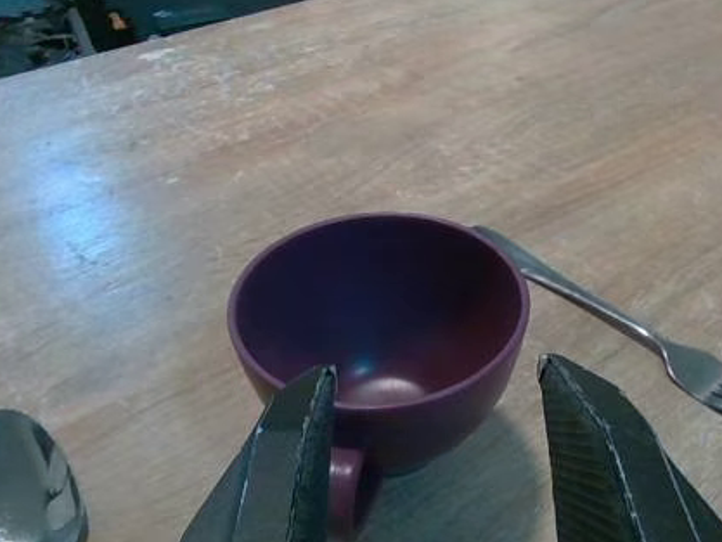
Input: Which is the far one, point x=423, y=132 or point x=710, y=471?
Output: point x=423, y=132
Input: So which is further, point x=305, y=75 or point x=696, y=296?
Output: point x=305, y=75
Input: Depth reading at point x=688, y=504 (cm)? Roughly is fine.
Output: 7
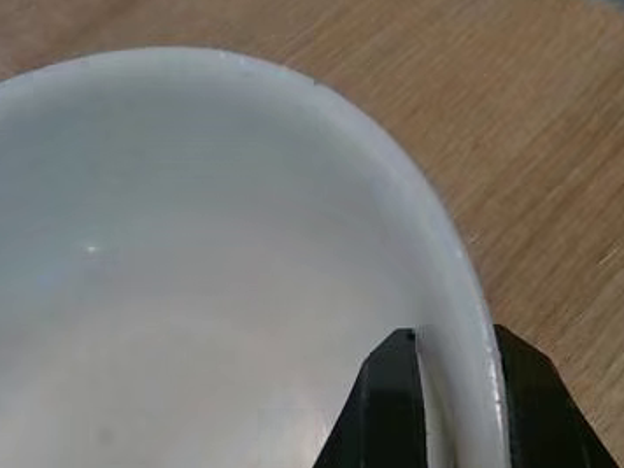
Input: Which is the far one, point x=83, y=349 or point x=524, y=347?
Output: point x=83, y=349
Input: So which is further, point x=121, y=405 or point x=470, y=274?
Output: point x=121, y=405
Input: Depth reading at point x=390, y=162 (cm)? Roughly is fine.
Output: 9
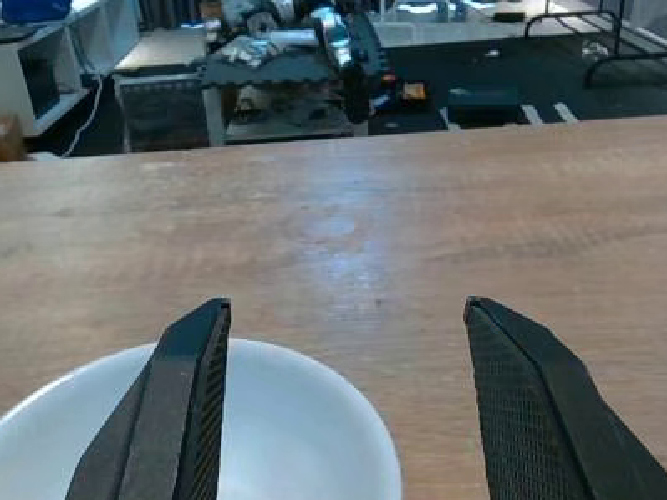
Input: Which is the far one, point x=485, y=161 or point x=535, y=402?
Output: point x=485, y=161
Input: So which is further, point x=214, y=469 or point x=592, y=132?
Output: point x=592, y=132
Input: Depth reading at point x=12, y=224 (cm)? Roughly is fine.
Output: 49
